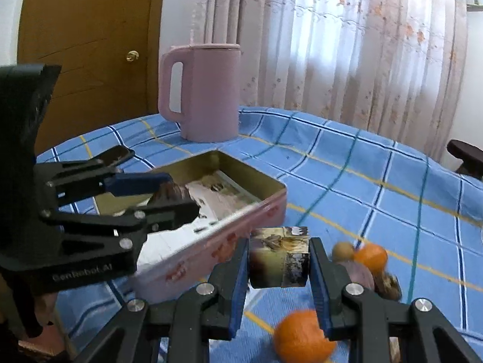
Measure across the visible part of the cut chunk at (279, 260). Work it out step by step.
Actual size ≈ 3.1 cm
Edge pixels: (279, 226), (279, 287)
Size in pixels = 287 - 226 = 61 px
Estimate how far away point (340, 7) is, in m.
1.006
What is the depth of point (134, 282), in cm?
14.5
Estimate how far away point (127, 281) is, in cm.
18.0
